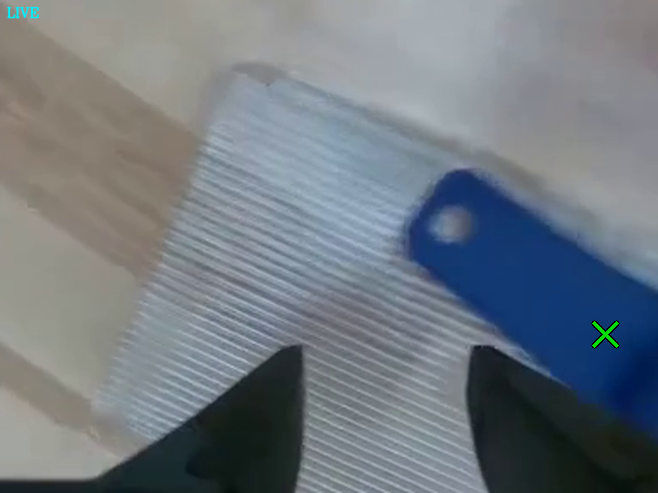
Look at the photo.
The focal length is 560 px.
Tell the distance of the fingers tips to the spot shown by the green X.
~8.2 cm
